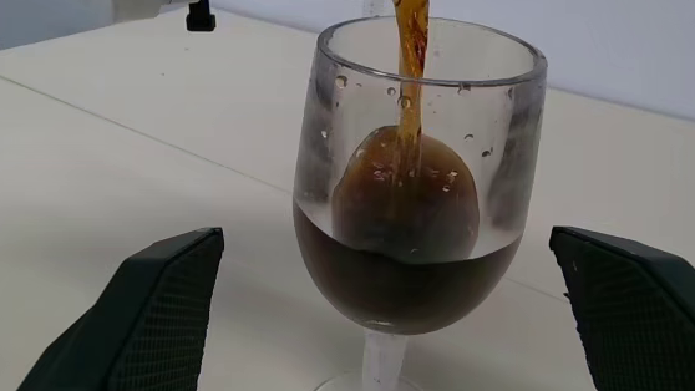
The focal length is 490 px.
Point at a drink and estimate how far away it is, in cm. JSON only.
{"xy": [399, 272], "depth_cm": 13.5}
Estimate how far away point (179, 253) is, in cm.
8.0
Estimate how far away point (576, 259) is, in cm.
9.3
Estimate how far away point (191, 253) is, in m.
0.083
